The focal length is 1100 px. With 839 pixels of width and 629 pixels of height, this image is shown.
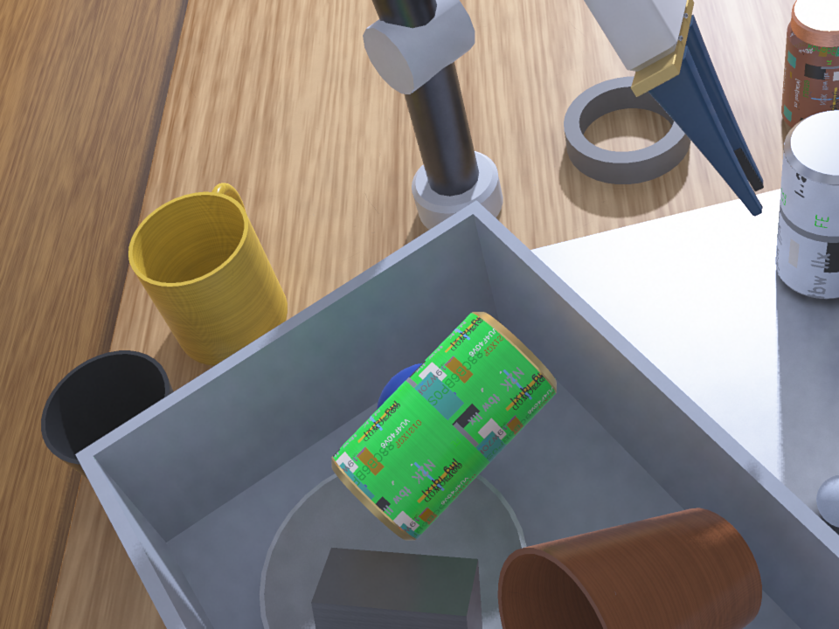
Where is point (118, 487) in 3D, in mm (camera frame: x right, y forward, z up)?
(-188, 689, -108)

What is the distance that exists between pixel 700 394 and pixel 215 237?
386 millimetres

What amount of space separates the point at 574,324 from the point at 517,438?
0.112 meters

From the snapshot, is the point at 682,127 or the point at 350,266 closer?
the point at 682,127

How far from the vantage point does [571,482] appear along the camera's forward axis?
719mm

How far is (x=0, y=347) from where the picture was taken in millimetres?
938

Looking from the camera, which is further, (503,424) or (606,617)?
(503,424)

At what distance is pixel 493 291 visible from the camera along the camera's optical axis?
0.782 metres

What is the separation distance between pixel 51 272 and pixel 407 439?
1.887ft

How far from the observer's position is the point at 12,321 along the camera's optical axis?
96.2cm

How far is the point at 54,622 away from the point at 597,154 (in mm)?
526

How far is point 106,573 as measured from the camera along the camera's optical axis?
75.4 cm

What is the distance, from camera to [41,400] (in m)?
0.995

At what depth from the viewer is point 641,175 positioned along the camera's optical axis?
2.851 ft

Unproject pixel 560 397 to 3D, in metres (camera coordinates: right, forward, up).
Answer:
(0.097, 0.761, -0.058)

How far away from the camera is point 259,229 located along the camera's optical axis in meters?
0.930

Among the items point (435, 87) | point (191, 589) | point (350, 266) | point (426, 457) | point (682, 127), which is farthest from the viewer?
point (350, 266)
